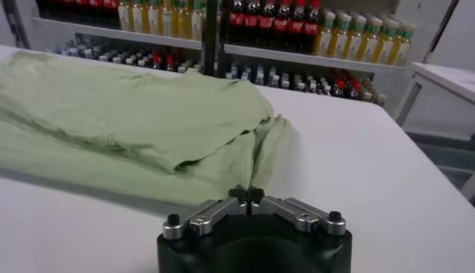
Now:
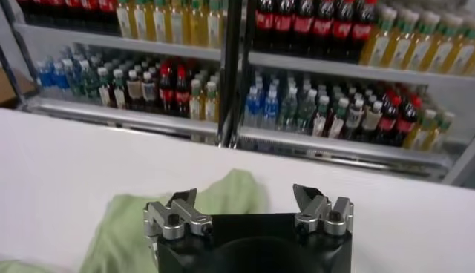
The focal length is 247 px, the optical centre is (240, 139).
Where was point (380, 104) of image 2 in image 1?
[329, 87]
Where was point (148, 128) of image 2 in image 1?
hidden
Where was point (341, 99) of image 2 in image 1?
[299, 83]
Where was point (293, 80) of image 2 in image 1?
[261, 68]
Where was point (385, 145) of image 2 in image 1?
hidden
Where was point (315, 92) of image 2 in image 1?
[277, 76]
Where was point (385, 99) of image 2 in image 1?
[334, 85]
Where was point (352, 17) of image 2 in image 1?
[302, 17]
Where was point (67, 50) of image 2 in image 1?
[71, 42]
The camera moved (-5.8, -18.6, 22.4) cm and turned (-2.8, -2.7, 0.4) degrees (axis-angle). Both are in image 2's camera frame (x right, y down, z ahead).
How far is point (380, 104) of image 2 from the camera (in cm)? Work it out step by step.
Match in image 1: (329, 87)
Lens distortion: small
Without the rotation = (329, 87) rotated by (2.8, 2.7, -0.4) degrees = (343, 72)
Shift in x = 343 − 380 = -37 px
Pixels from centre = 343 − 240 = 103 px
Depth = (focal length × move right − pixels from centre × move ahead) ÷ shift = (247 × (-5.8) − 103 × 22.4) ÷ (-37) = (-1432.6 − 2307.2) ÷ (-37) = -3739.8 ÷ (-37) = 101.1 cm
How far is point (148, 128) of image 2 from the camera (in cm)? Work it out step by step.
Match in image 1: hidden, so can't triangulate
Depth by eye ≈ 111.8 cm
